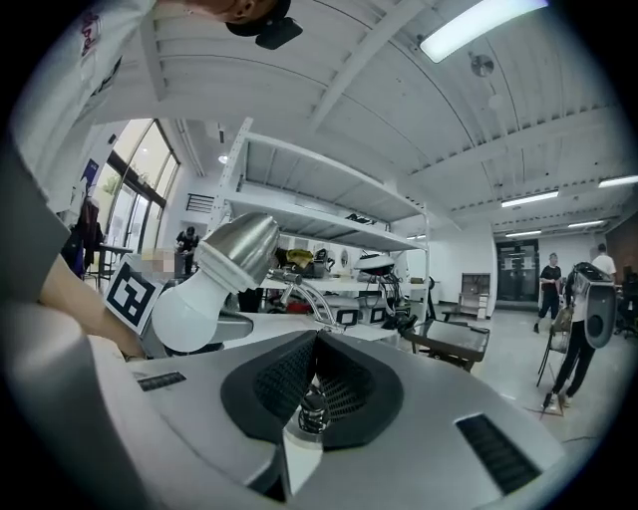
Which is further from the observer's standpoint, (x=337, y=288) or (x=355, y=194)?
(x=355, y=194)

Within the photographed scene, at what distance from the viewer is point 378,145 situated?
1.751 meters

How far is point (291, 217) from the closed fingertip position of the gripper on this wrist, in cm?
93.8

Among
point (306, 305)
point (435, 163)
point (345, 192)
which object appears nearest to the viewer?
point (345, 192)

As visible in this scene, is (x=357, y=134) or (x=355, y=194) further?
(x=357, y=134)

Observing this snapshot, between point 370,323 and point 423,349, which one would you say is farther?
point 423,349

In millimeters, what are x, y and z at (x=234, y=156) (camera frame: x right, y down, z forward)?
(-453, -530, 661)

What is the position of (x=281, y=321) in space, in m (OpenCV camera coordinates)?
(-0.291, 0.520, 1.098)

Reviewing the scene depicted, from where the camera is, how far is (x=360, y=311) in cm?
126.0

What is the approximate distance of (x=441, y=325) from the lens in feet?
3.757

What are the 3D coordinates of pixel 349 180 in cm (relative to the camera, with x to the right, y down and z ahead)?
(25.0, -60.6, 113.5)

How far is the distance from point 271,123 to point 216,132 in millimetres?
4025

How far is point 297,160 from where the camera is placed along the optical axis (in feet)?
3.100

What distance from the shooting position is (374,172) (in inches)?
78.02

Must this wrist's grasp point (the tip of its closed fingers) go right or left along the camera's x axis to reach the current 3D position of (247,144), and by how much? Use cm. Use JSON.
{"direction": "left", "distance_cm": 44.2}

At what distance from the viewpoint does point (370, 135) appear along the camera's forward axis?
5.264 feet

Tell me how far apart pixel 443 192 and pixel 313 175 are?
302.9 centimetres

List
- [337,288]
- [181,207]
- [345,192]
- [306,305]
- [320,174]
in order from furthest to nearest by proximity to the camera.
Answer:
[181,207], [306,305], [345,192], [320,174], [337,288]

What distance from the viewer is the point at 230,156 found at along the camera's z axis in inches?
25.61

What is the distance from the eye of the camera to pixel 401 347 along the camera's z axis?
181.5 cm

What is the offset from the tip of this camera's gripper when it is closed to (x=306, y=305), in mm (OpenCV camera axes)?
(-123, 481, 1427)

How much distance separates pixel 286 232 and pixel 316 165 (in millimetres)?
657

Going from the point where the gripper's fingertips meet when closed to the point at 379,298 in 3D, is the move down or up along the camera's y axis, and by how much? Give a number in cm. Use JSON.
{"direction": "down", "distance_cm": 35.8}

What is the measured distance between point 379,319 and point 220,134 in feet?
19.901

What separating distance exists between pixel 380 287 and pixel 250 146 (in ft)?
4.353

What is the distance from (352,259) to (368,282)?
3.273m

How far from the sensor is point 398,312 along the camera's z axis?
131.2cm
